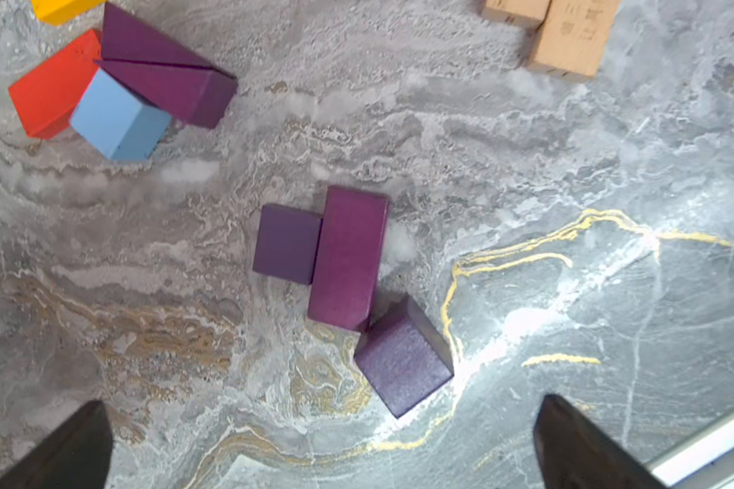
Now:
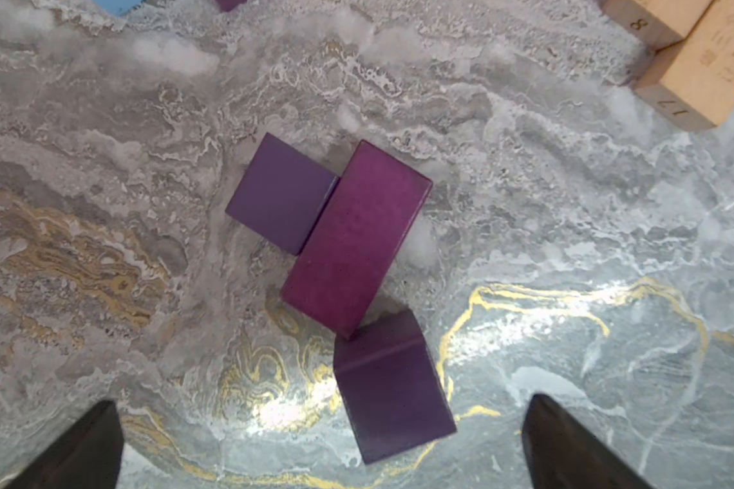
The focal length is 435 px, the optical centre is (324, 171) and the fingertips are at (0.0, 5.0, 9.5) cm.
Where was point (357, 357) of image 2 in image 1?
[374, 344]
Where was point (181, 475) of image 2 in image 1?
[286, 467]
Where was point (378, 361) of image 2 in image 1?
[389, 342]
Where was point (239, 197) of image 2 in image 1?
[258, 256]
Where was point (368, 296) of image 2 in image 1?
[368, 297]
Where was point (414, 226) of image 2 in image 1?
[389, 234]
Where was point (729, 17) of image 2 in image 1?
out of view
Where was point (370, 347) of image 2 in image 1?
[383, 333]
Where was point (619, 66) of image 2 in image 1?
[510, 54]
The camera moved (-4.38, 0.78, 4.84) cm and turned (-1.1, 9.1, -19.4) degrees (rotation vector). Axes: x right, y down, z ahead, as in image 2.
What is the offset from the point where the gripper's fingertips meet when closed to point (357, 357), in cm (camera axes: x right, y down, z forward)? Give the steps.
In image 1: (374, 344)
Lens distortion: small
With the camera's turn undone = (374, 344) rotated by (1.1, -9.1, 19.4) degrees = (247, 331)
Shift in x = 247 - 357 = -110 px
Pixels from centre = 247 - 324 = -77 px
Depth = (focal length * move right - pixels from centre * move ahead) / shift = (435 * (-4.38) - (-77) * 4.84) / (-110) = (-1905.3 - (-372.68)) / (-110) = -1532.62 / (-110) = 13.9 cm
Right of the camera ~ 1.1 cm
Down from the camera ~ 5.6 cm
Offset = (right, down, depth) - fingertips = (1.1, 5.6, 13.9) - (0.0, 5.0, 9.5) = (1.1, 0.6, 4.4) cm
Is that point where the fingertips would close? no
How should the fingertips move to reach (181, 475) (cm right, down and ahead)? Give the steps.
In image 1: (286, 467)
Lens distortion: small, but non-square pixels can throw off triangulation
Depth by eye ~ 16.5 cm
Right of the camera ~ -5.4 cm
Down from the camera ~ 10.8 cm
Offset = (right, down, depth) - fingertips = (-5.4, 10.8, 16.5) - (0.0, 5.0, 9.5) = (-5.4, 5.8, 7.0) cm
Is that point where the fingertips would close? no
